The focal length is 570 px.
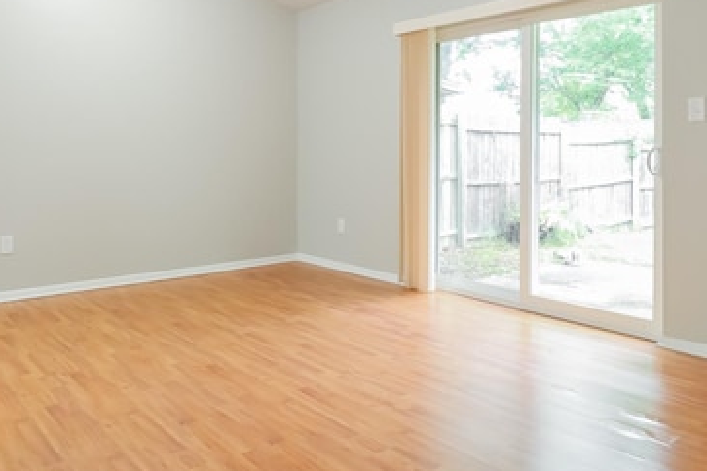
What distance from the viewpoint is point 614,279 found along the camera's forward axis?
3.83m

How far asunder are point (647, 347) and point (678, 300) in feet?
1.02

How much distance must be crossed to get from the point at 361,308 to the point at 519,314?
1.06 metres

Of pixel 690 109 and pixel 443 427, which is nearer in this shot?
pixel 443 427

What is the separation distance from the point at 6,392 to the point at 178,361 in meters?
0.82

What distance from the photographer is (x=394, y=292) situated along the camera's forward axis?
15.3 ft

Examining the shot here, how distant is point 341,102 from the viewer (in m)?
5.25

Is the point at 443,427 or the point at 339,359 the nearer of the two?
the point at 443,427

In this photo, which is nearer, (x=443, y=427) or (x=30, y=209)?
(x=443, y=427)

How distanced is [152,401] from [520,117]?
9.86ft

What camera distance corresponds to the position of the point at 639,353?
3423mm

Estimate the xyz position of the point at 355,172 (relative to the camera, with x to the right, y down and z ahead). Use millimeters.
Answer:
(-1, -592, 5208)

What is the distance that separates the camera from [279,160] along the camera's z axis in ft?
18.4

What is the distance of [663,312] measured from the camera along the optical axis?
3533 millimetres

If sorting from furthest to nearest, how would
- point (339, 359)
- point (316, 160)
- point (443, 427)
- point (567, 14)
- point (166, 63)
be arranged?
1. point (316, 160)
2. point (166, 63)
3. point (567, 14)
4. point (339, 359)
5. point (443, 427)

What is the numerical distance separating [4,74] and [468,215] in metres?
3.66

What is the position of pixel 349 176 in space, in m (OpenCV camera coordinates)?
(-0.05, -0.56, 5.27)

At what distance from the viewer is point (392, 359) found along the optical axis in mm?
3174

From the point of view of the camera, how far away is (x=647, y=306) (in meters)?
3.70

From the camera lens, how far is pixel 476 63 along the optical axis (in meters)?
4.40

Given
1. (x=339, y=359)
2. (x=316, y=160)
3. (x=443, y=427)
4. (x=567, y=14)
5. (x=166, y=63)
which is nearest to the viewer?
(x=443, y=427)

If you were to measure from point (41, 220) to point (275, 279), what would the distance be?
6.44 ft

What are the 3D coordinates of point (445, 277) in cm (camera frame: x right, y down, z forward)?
(71, 31, 479)
